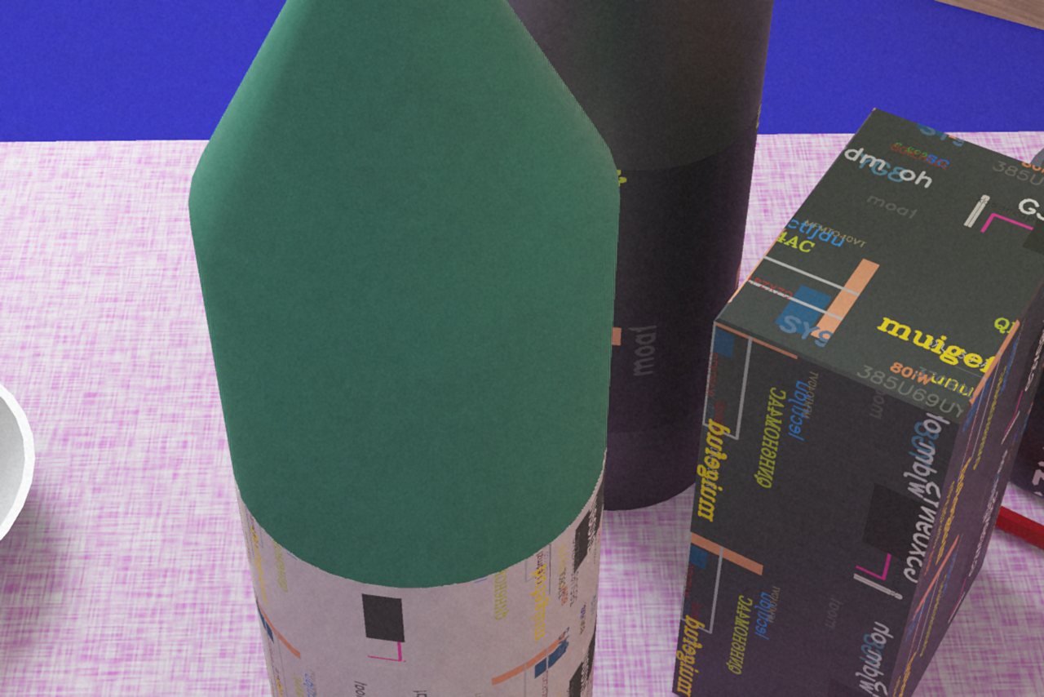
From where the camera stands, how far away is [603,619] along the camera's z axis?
1.910ft

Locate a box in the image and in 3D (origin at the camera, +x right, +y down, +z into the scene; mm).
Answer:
[864, 420], at (82, 17, 438)

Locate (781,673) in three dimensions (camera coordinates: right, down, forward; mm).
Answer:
(74, 93, 524)

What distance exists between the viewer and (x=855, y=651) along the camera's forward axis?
19.63 inches

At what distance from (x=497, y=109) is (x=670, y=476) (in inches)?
11.32

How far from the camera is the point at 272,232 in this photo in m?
0.34

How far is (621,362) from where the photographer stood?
55.9cm

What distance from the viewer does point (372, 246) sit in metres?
0.34

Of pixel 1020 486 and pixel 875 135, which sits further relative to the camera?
pixel 1020 486

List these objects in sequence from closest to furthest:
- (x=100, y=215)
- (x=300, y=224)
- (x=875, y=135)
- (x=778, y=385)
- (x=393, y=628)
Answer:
1. (x=300, y=224)
2. (x=393, y=628)
3. (x=778, y=385)
4. (x=875, y=135)
5. (x=100, y=215)

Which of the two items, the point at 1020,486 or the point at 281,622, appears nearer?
the point at 281,622

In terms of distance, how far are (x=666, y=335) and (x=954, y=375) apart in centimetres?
13.6

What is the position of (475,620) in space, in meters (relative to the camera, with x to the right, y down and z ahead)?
(-0.011, 0.061, 0.413)

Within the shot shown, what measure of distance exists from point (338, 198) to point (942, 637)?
0.31 meters

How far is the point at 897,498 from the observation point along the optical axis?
1.474 ft

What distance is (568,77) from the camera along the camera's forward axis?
1.595 feet

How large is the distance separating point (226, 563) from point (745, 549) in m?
0.19

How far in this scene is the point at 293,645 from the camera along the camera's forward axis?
437 mm
